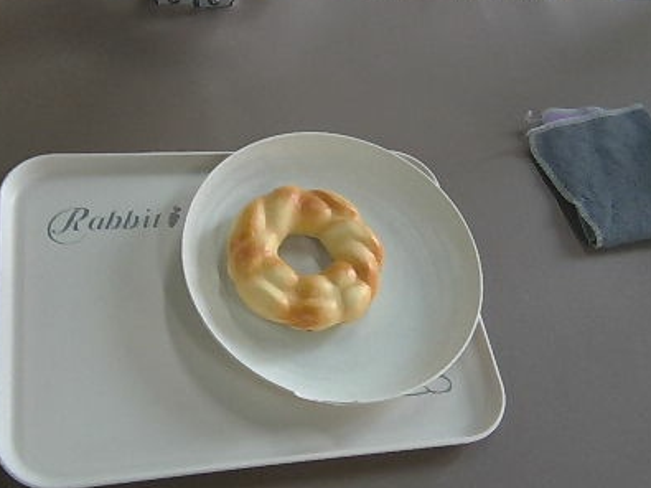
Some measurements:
- What distance separates the spot at (351, 363) from the cream tray located at (96, 356)? Measure in inches.
- ~6.2 in.
- Between the spot at (378, 75) and the spot at (42, 477), what's the distance? Measure in inches.
- ~15.6 in.
- Estimate how far the spot at (71, 238) lies from the spot at (5, 218) in the physical scene. Measure in inches.
- ~1.7 in.
- Estimate the real-world distance between the spot at (482, 206) and the spot at (434, 264). Measure in inches.
- ~3.1 in.
- What's the camera depth reading for the cream tray located at (96, 356)? Measure in inches.
- ~17.9 in.
- Please report the distance between the lens and the spot at (378, 75). Measure in inches.
- ~24.8 in.
- Work out which of the spot at (5, 218) and the spot at (42, 477) is closer to the camera.
- The spot at (42, 477).
